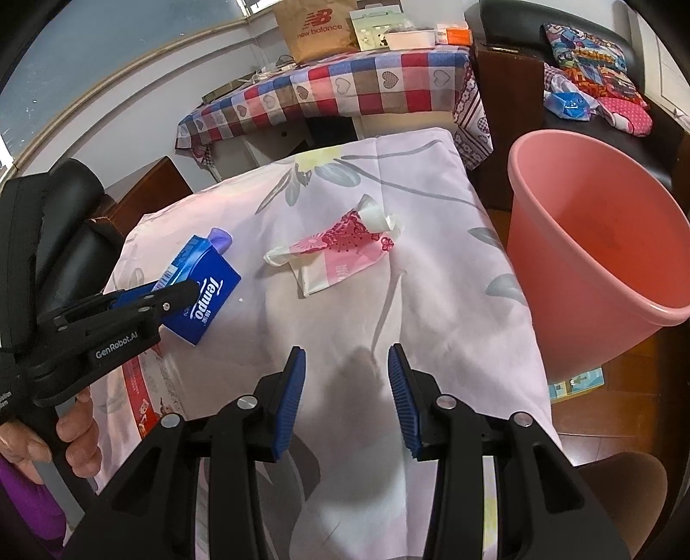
Which one's nearer, the spot at <243, 281> or the spot at <292, 307>?

spot at <292, 307>

How far back from the lens is the spot at <319, 254> (cm)? Number only.

19.3

I need to know: is the spot at <148, 380> over 8 cm from the camera? (Y/N)

Y

whats closer to the camera the spot at <219, 147> or the spot at <252, 327>

spot at <252, 327>

Quick sanity check: the spot at <279, 341> more than 30 cm out from the camera? (Y/N)

N

What's the straight distance from the spot at <148, 380> over to the spot at <219, 147> (cm)? Number only.

131.1

